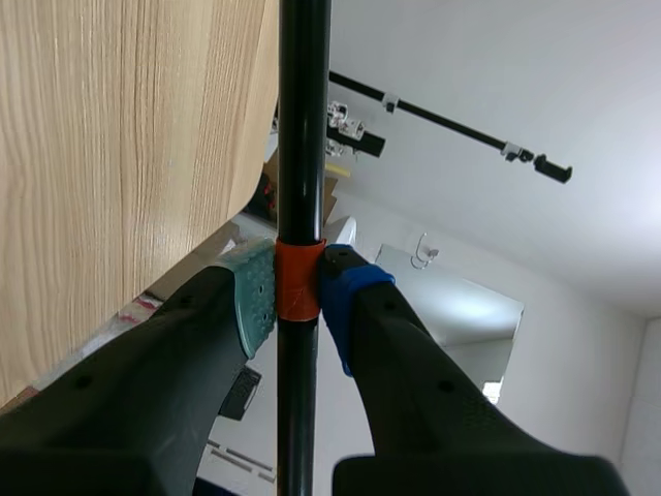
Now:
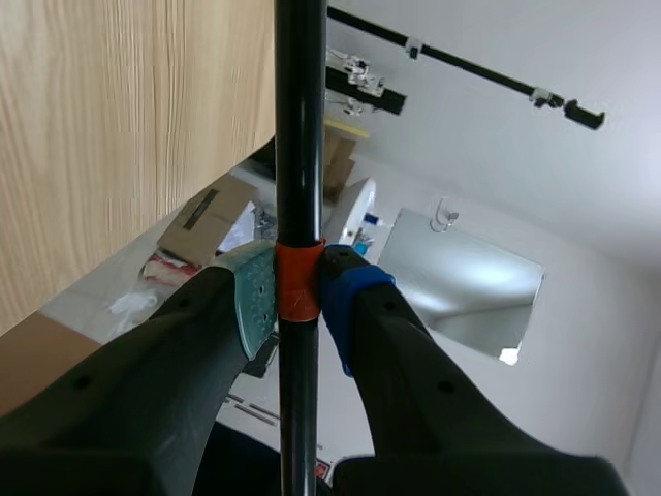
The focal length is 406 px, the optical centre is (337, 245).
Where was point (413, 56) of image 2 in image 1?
[390, 110]
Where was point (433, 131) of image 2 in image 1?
[412, 171]
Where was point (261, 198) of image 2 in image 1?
[242, 234]
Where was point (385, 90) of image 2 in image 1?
[365, 133]
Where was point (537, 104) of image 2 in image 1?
[508, 158]
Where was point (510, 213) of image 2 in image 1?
[489, 249]
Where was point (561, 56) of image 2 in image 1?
[531, 105]
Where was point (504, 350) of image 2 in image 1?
[487, 384]
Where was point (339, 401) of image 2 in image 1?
[320, 442]
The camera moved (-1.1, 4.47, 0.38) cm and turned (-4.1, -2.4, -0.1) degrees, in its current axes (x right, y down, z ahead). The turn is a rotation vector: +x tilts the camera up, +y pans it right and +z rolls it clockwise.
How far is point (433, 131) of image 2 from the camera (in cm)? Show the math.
In image 1: (412, 171)
Lens distortion: small
Without the rotation = (412, 171) rotated by (4.1, 2.4, 0.1) degrees = (431, 140)
Disparity in y = 140 - 131 = 9 px, too small to triangulate
Estimated depth: about 200.4 cm
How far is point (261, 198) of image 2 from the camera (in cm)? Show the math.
In image 1: (242, 234)
Lens distortion: small
Without the rotation = (242, 234) rotated by (4.1, 2.4, 0.1) degrees = (259, 205)
Disparity in y = 205 - 198 = 7 px, too small to triangulate
Estimated depth: about 215.4 cm
